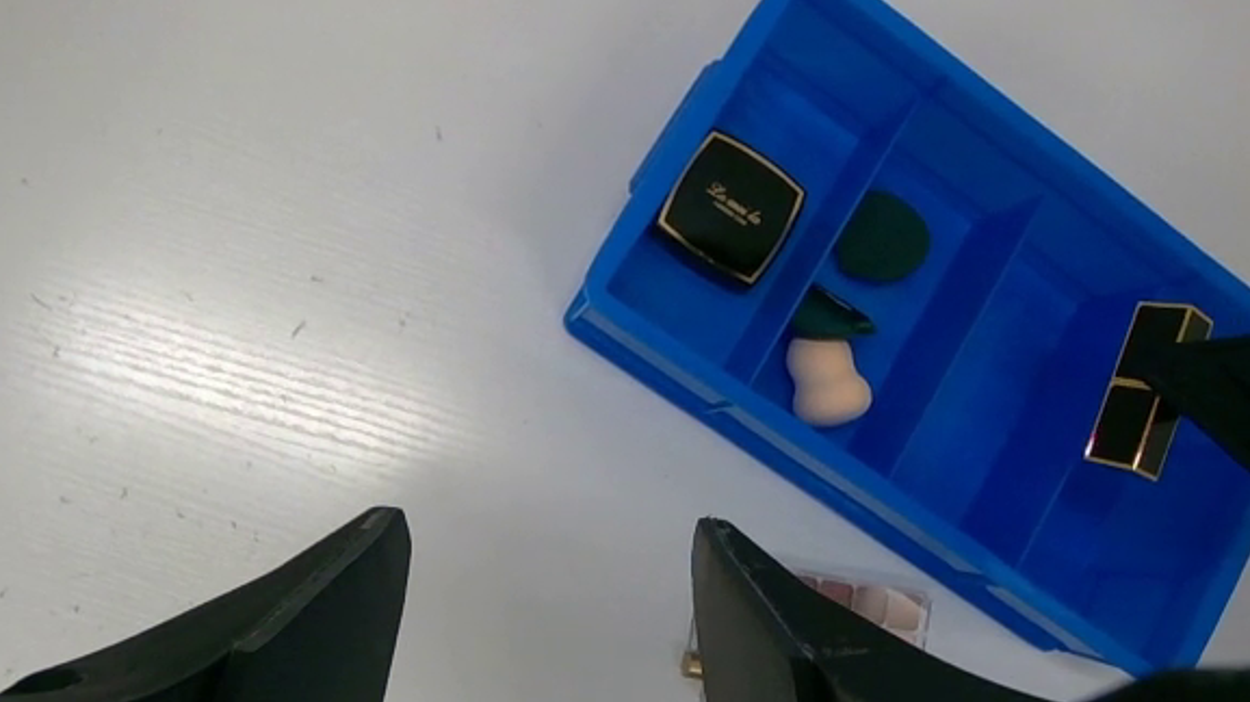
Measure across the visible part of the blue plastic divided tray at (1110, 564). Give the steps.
True size ≈ 20.4 cm
Opposite edges: (848, 516), (1086, 162)
Size in the image = √((1086 - 848)² + (516 - 162)²) = 427 px
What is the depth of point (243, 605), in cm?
10.0
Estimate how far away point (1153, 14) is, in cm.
51.3
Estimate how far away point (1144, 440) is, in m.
0.364
